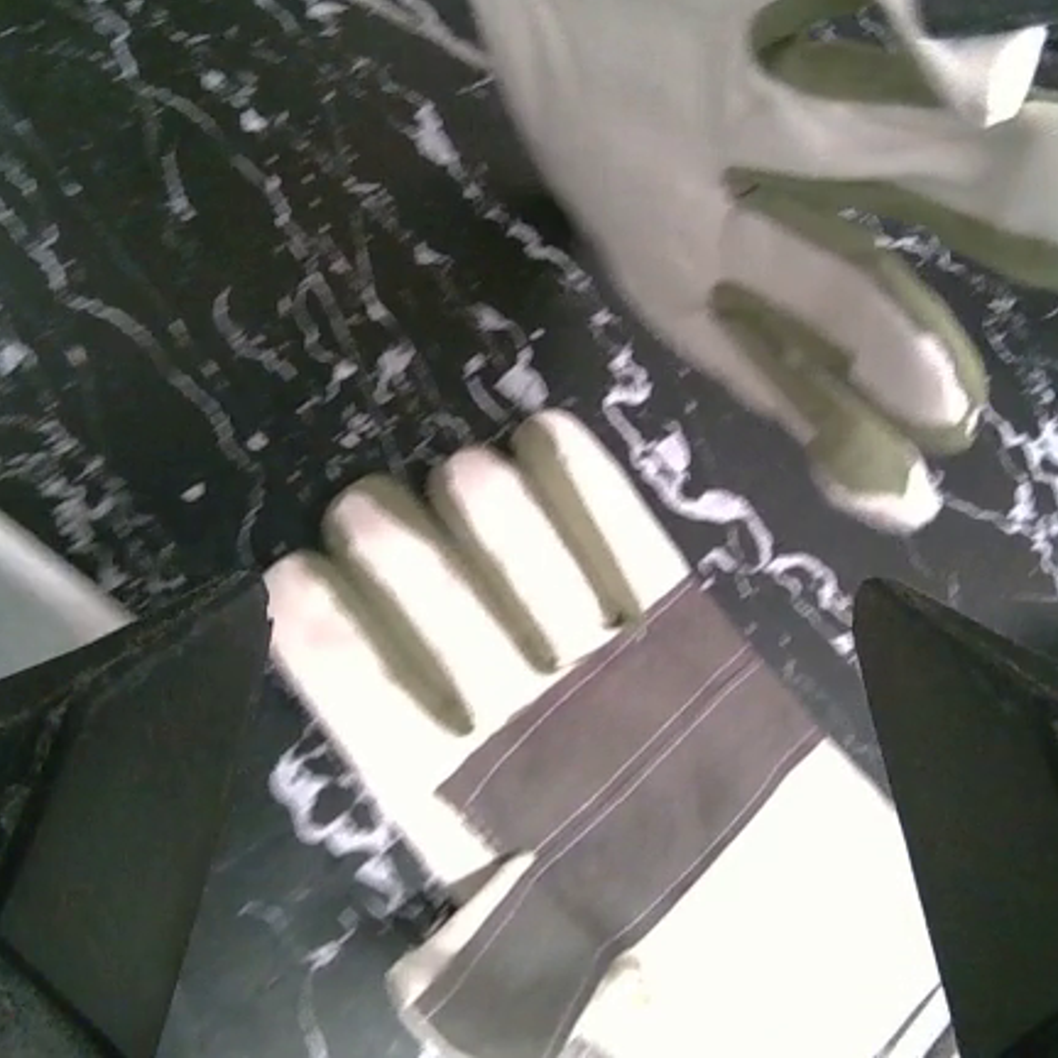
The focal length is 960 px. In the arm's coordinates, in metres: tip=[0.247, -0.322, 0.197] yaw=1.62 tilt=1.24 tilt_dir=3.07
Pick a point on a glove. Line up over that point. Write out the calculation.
Glove: pixel (711, 138)
Where the gripper would land: (398, 716)
Offset right in the image ≈ 0.037 m
Offset up in the image ≈ 0.104 m
Image right, in the arm's axes = (cos(yaw), sin(yaw)) = (cos(1.62), sin(1.62)) = (-0.049, 0.999)
Image up, in the arm's axes = (-sin(yaw), cos(yaw)) = (-0.999, -0.049)
Move = offset right × image right + offset up × image up = 0.037 × (-0.049, 0.999) + 0.104 × (-0.999, -0.049) = (-0.106, 0.032) m
New position = tip + move = (0.247, -0.322) + (-0.106, 0.032) = (0.141, -0.290) m
Length of the move = √((-0.106)² + 0.032²) = 0.111 m
Lined up before the move (within 0.02 m)? 0.111 ≥ 0.02, so no
